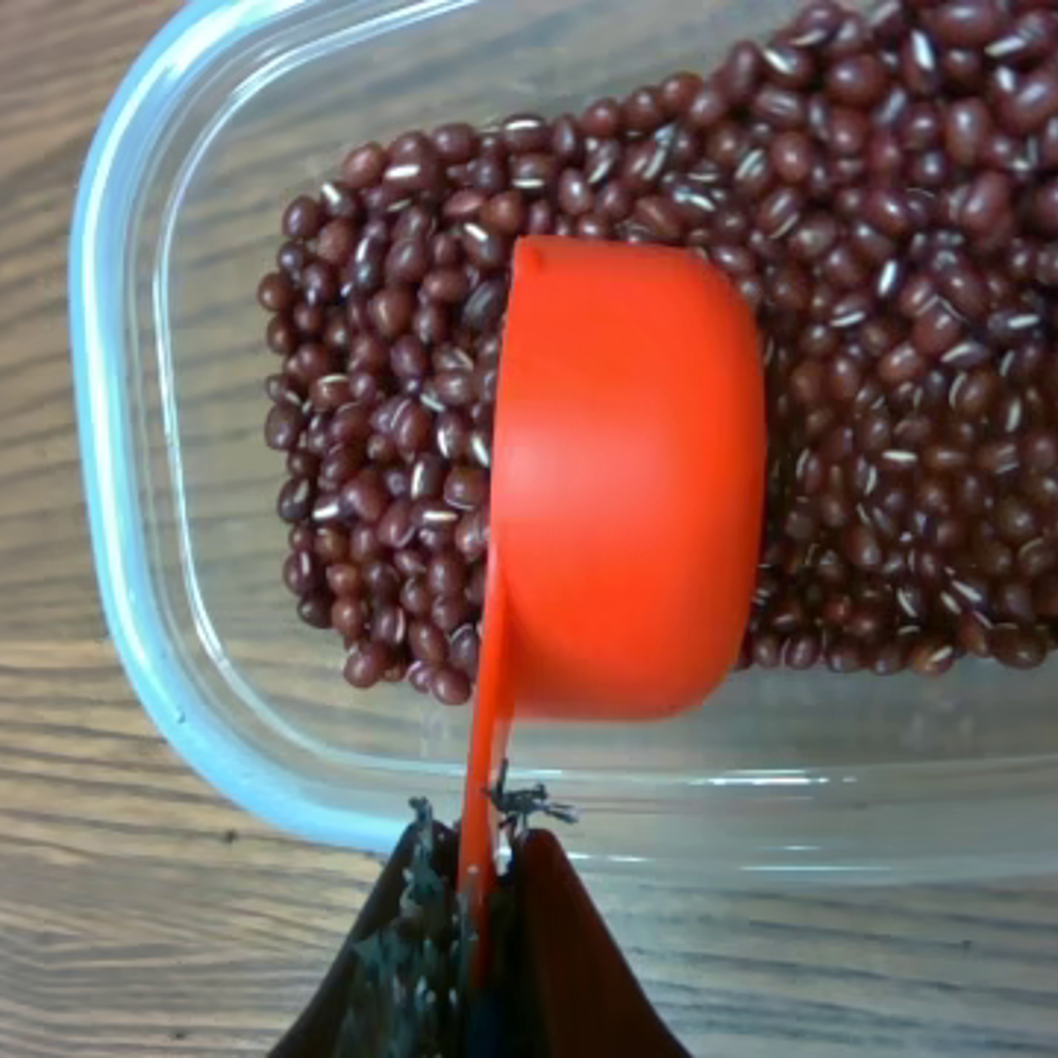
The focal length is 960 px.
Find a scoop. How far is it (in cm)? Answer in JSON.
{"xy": [627, 398], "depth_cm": 9.9}
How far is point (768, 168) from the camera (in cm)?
13.0
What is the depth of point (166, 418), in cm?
21.5
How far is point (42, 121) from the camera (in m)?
0.223
